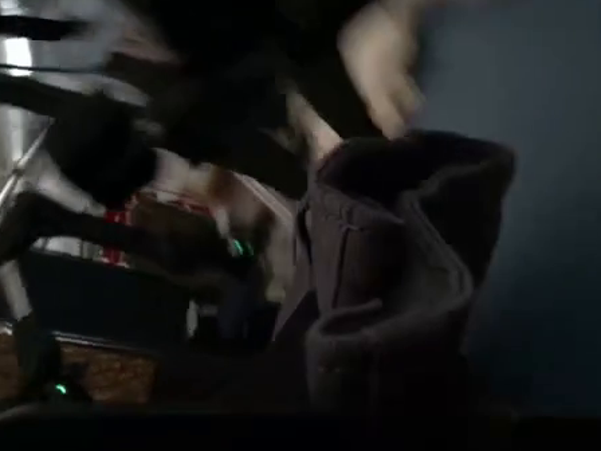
Which one's nearer, the spot at [77, 278] or the spot at [497, 98]? Answer: spot at [497, 98]
Let me know the depth of the spot at [250, 414]. Report lengths in centimeters. Round it. Just the number. Answer: 3
How far away from the viewer does the spot at [4, 94] sit (centimeters)? Round it. Just the number. Answer: 56
The spot at [421, 73] is less than 30 cm from camera, true? Answer: no
